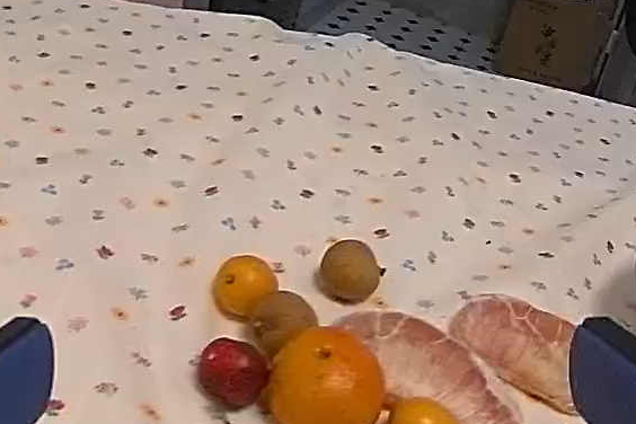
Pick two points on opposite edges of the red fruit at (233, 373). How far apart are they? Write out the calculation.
Actual size ≈ 2.6 cm
Edges: (200, 356), (263, 390)
Size in pixels = √((263 − 200)² + (390 − 356)²) = 72 px
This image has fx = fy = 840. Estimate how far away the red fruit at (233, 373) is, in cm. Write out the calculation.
Distance from the camera = focal length × actual size / size in pixels = 840 × 2.6 / 72 = 30.3 cm
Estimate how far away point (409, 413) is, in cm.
29.0
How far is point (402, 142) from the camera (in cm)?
50.6
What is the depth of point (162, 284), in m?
0.343
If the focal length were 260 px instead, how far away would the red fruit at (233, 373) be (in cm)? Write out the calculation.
Distance from the camera = focal length × actual size / size in pixels = 260 × 2.6 / 72 = 9.4 cm
